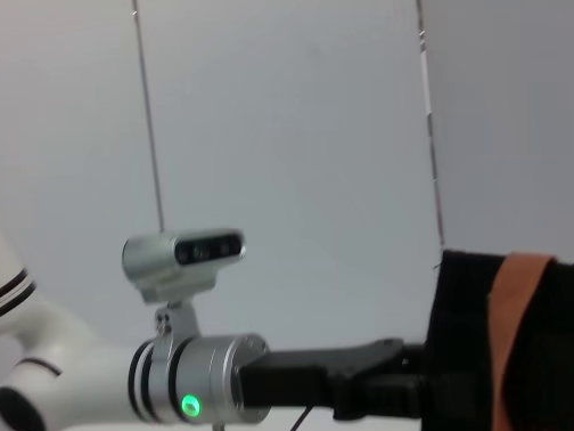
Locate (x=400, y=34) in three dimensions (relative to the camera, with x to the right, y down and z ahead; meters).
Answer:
(0.164, -0.261, 1.003)

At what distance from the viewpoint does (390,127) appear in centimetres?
101.6

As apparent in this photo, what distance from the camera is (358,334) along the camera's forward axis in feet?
3.42

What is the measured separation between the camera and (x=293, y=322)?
1005mm

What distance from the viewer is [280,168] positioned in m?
0.97

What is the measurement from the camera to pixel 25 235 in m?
0.88

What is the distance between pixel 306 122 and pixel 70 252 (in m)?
0.37

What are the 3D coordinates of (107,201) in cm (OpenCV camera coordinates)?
(-23.6, -1.9, 90.5)

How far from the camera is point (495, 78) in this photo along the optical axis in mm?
893

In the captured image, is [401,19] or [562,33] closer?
[562,33]

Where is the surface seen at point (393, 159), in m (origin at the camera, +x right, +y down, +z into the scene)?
(0.158, -0.084, 1.024)

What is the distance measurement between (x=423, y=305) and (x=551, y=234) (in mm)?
277

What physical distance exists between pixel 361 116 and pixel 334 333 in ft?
1.06

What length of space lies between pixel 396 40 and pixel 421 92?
0.09 meters

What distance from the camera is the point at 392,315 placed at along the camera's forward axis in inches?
41.60

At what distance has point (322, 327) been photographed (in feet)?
3.35

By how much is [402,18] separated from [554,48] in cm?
26.3

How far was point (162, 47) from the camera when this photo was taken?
2.974ft

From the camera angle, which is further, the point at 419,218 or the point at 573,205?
the point at 419,218

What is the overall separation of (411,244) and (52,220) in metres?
0.52
